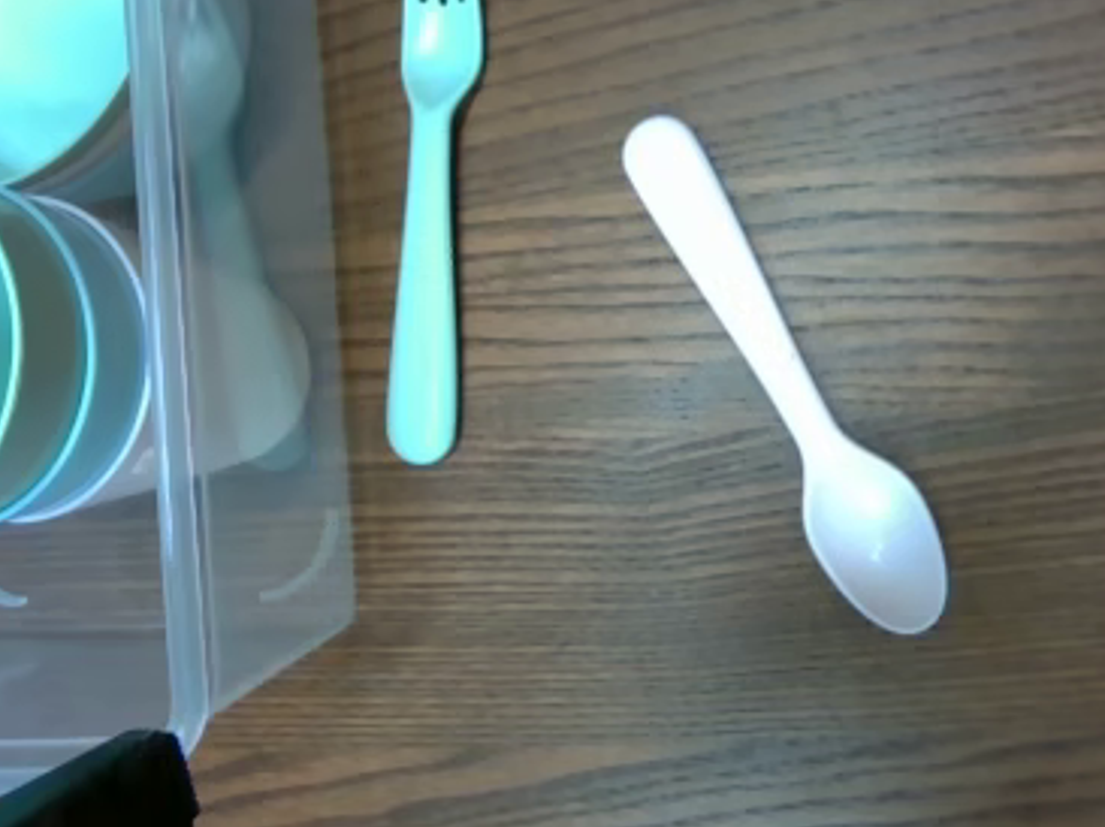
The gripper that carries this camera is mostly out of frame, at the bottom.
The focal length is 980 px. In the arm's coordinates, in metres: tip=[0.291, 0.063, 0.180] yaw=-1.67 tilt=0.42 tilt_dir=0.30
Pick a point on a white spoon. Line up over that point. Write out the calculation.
White spoon: at (867, 514)
Spot straight below the gripper: (757, 523)
Gap right in the picture ≈ 0.031 m
Gap up in the picture ≈ 0.005 m
Picture right, in the arm's axes = (cos(yaw), sin(yaw)) = (cos(-1.67), sin(-1.67)) = (-0.099, -0.995)
Picture up, in the arm's axes = (-sin(yaw), cos(yaw)) = (0.995, -0.099)
Move = gap right × picture right + gap up × picture up = 0.031 × (-0.099, -0.995) + 0.005 × (0.995, -0.099) = (0.002, -0.031) m
Target = tip + move = (0.291, 0.063) + (0.002, -0.031) = (0.293, 0.032) m
Distance to move = √(0.002² + (-0.031)²) = 0.031 m
Lined up to begin with (within 0.02 m)? 0.031 ≥ 0.02, so no
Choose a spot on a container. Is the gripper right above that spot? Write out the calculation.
Container: at (137, 596)
Spot straight below the gripper: (757, 523)
Gap right in the picture ≈ -0.205 m
Gap up in the picture ≈ -0.031 m
Picture right, in the arm's axes = (cos(yaw), sin(yaw)) = (cos(-1.67), sin(-1.67)) = (-0.099, -0.995)
Picture up, in the arm's axes = (-sin(yaw), cos(yaw)) = (0.995, -0.099)
Move = gap right × picture right + gap up × picture up = -0.205 × (-0.099, -0.995) + (-0.031) × (0.995, -0.099) = (-0.011, 0.207) m
Target = tip + move = (0.291, 0.063) + (-0.011, 0.207) = (0.280, 0.270) m
Distance to move = √((-0.011)² + 0.207²) = 0.207 m
Lined up (within 0.02 m)? 0.207 ≥ 0.02, so no
